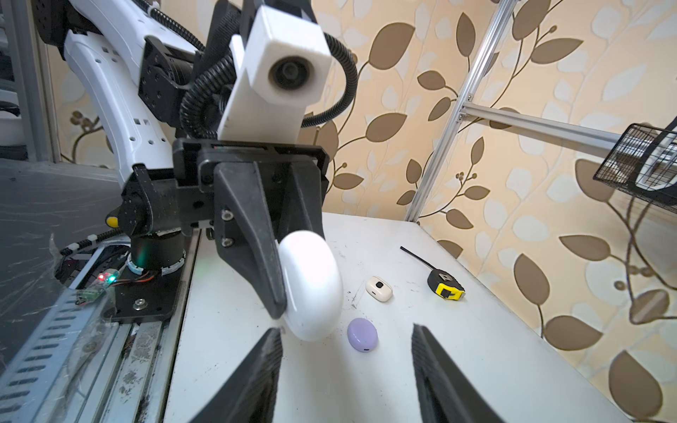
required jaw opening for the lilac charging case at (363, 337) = 2.0 inches
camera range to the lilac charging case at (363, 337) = 14.7 inches
